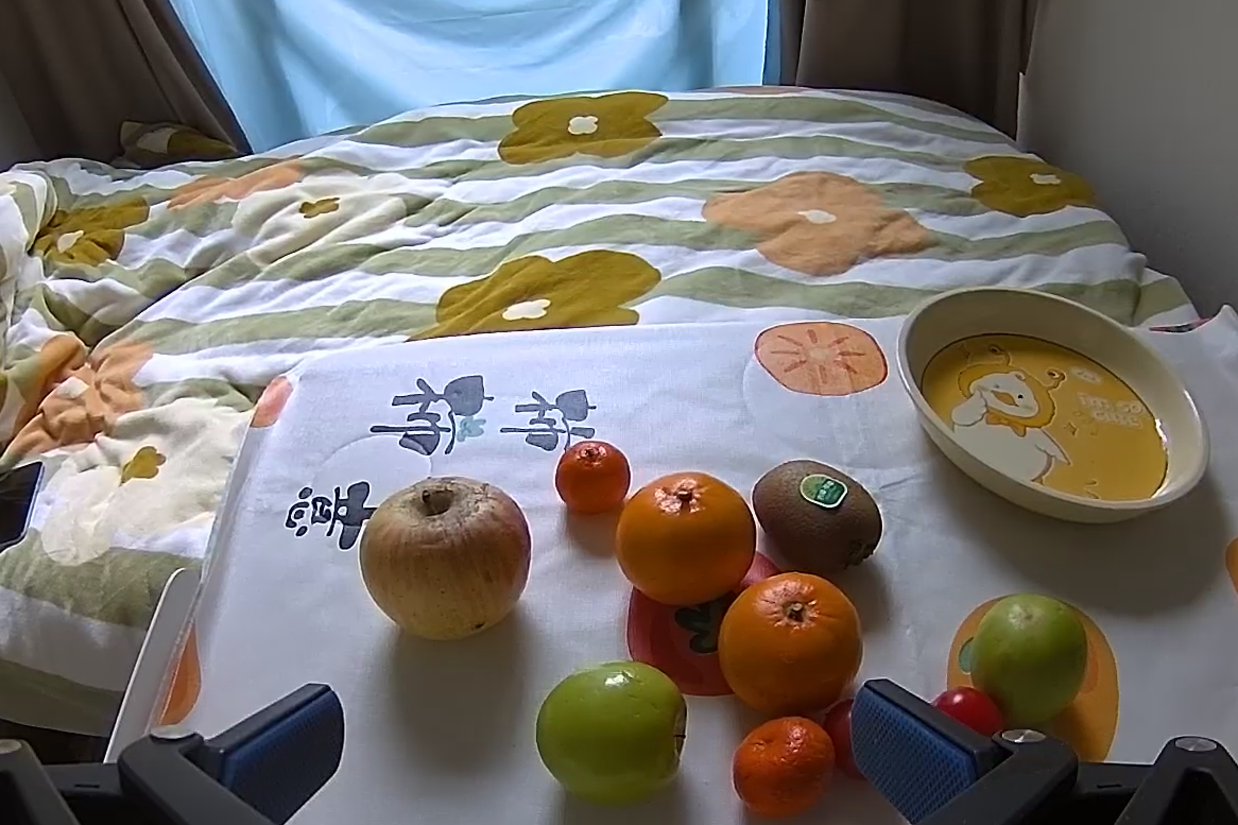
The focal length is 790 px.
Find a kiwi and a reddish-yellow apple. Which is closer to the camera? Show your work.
Kiwi: at (818, 515), depth: about 34.3 cm
Reddish-yellow apple: at (444, 556), depth: about 31.0 cm
Compare the depths: 31.0 < 34.3
Answer: reddish-yellow apple
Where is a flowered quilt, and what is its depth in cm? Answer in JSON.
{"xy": [503, 220], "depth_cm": 103.2}
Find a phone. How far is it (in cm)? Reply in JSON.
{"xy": [7, 510], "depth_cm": 71.1}
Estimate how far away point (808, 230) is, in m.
0.940
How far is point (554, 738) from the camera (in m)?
0.277
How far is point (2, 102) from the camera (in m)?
1.153
